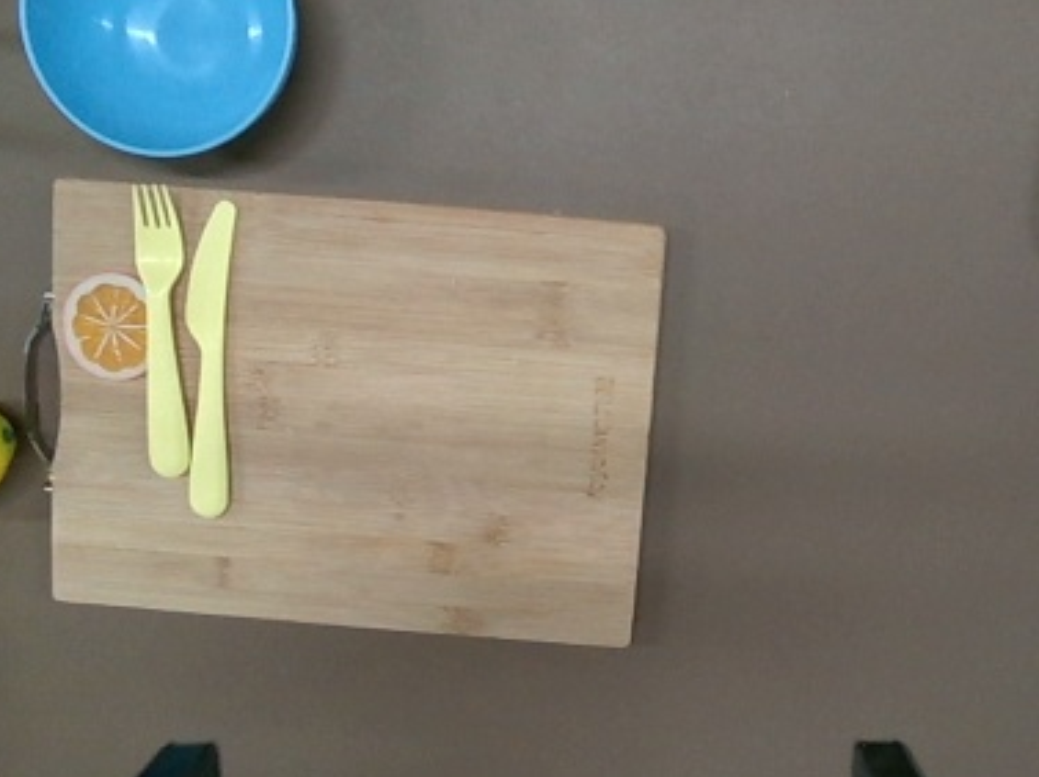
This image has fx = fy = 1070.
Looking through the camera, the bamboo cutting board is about 584 millimeters away.
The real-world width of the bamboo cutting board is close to 324 millimeters.
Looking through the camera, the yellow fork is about 572 millimeters away.
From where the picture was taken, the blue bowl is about 554 millimeters away.
